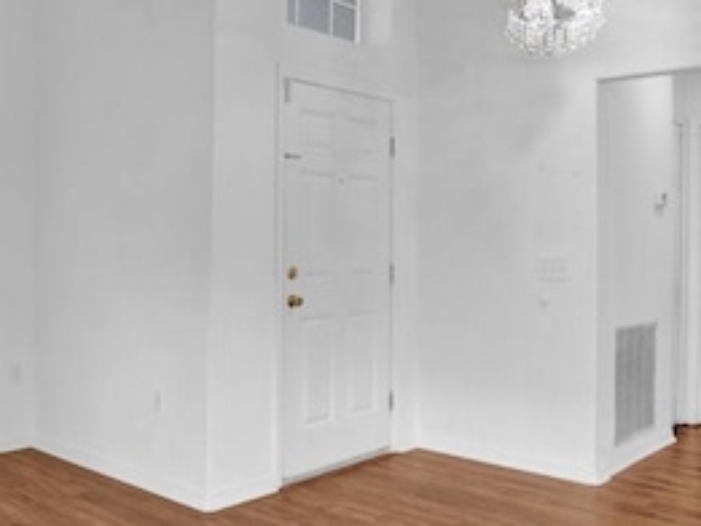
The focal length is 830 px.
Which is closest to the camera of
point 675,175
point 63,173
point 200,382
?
point 200,382

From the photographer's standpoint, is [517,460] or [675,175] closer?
[517,460]

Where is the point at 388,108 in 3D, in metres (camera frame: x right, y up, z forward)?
(0.21, 0.95, 5.09)

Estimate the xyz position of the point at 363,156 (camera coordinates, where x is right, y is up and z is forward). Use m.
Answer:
(0.06, 0.63, 4.92)

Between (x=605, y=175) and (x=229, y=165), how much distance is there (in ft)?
6.88

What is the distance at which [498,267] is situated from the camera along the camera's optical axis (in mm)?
4980

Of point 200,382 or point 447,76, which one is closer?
point 200,382

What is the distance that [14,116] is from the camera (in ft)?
16.5

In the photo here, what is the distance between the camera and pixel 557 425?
4.77 m

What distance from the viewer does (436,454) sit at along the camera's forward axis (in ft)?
16.9

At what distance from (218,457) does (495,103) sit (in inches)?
101

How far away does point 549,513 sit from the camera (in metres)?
4.14

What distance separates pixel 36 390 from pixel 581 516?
3.28 metres

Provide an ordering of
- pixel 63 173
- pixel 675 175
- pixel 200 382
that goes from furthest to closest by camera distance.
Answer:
pixel 675 175 → pixel 63 173 → pixel 200 382

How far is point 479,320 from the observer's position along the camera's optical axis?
16.6 feet

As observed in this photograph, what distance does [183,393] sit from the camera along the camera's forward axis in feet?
13.7

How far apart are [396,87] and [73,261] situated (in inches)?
87.7

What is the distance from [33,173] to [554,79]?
3.20 metres

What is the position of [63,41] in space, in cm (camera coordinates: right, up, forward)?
(-177, 136, 491)

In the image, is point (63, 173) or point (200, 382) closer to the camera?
point (200, 382)

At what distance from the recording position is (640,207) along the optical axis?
5354 millimetres

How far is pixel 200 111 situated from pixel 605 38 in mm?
2200

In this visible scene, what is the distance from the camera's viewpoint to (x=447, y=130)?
5161 millimetres
